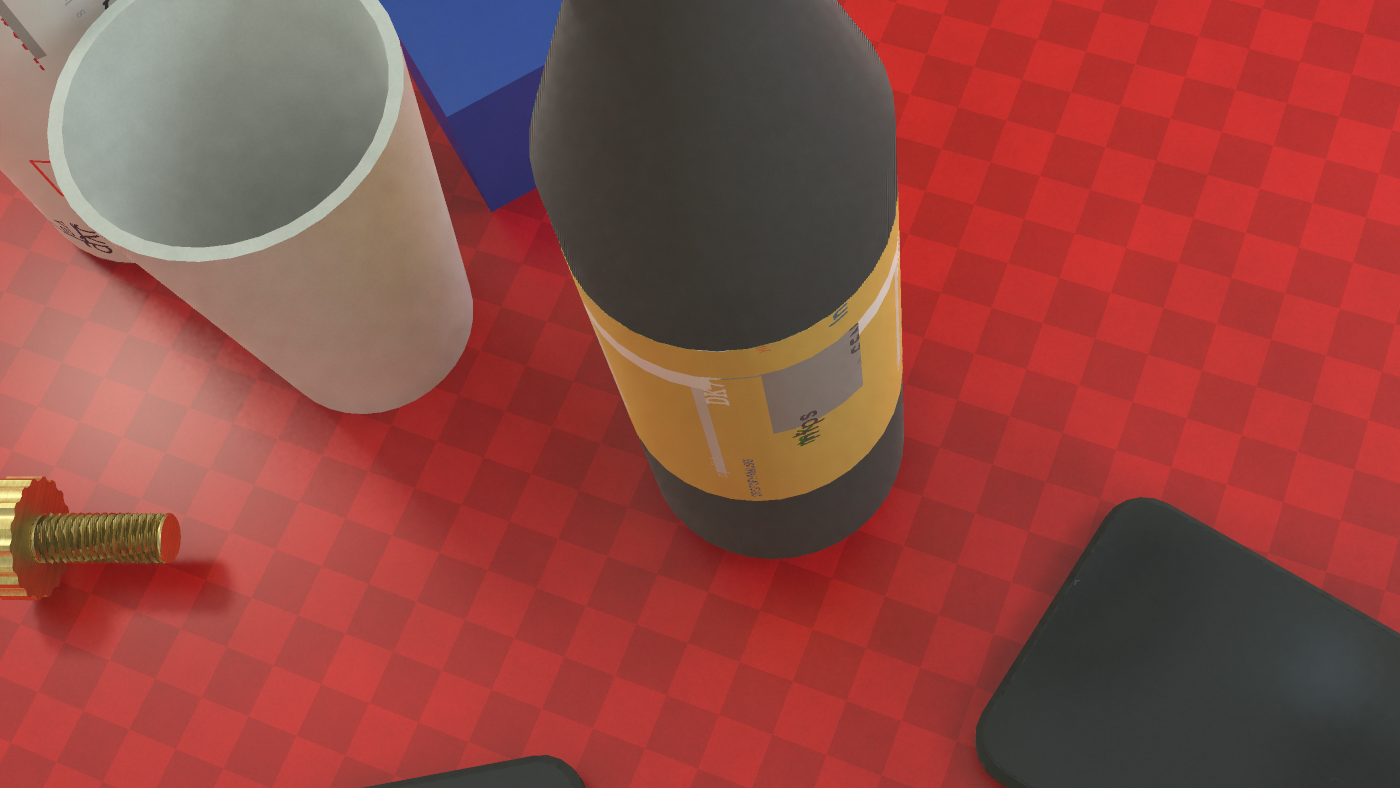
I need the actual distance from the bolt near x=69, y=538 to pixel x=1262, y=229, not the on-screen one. 0.289m
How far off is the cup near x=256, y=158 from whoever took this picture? 0.401m
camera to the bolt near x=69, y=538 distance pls 0.397m
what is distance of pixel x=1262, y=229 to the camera 0.413m
